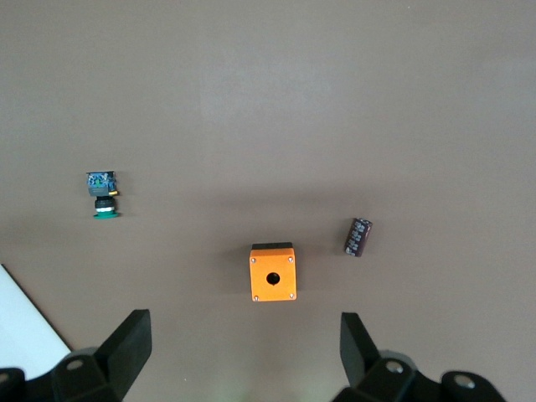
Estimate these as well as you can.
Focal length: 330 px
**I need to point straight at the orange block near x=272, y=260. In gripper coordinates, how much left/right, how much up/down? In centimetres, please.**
The in-plane displacement from the gripper axis to the orange block near x=272, y=260 amounts to 1.8 centimetres right and 7.3 centimetres down.

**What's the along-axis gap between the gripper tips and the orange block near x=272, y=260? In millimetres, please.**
The approach depth from the fingertips to the orange block near x=272, y=260 is about 347 millimetres.

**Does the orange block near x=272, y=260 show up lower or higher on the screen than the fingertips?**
The orange block near x=272, y=260 is higher in the 2D image.

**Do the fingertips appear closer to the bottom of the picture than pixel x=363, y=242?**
Yes.

